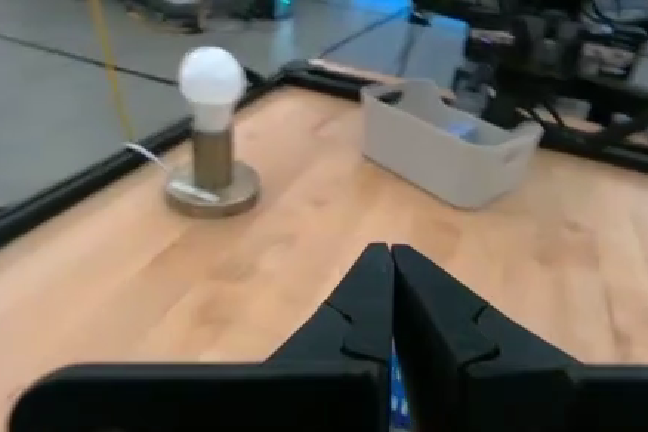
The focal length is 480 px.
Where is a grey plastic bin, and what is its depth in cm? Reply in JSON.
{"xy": [468, 169], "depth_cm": 51.6}
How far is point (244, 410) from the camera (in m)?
0.036
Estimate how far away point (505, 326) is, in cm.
6.8
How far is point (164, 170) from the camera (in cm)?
53.3
